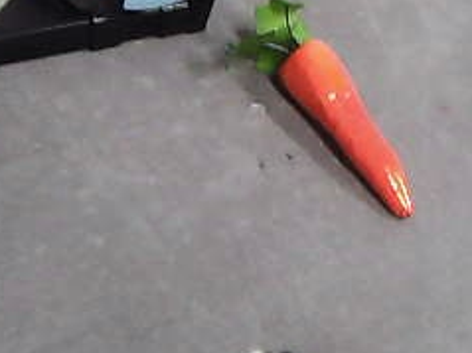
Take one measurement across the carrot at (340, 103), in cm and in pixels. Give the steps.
Actual size: about 14.6 cm
Edges: (256, 20), (401, 163)
Size in the image = sqrt((401 - 256)^2 + (163 - 20)^2) = 204 px
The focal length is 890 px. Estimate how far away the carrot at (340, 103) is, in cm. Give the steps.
Depth = focal length * actual size / size in the image = 890 * 14.6 / 204 = 63.7 cm
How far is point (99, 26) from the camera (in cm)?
58.0
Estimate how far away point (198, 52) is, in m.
0.627
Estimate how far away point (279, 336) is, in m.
0.475
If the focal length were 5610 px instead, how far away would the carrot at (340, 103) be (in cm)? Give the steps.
Depth = focal length * actual size / size in the image = 5610 * 14.6 / 204 = 401.5 cm
